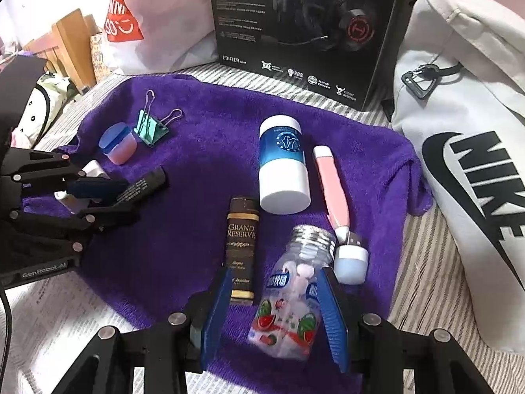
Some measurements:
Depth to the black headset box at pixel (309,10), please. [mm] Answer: About 178 mm.
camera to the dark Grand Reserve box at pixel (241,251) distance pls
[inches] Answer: About 6.4 in.
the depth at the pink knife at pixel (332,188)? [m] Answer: About 0.184 m.
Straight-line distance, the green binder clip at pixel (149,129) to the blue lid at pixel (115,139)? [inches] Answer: About 1.6 in.
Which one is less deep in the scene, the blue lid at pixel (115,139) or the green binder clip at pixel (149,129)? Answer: The blue lid.
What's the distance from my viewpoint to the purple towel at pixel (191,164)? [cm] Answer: About 20.9 cm.
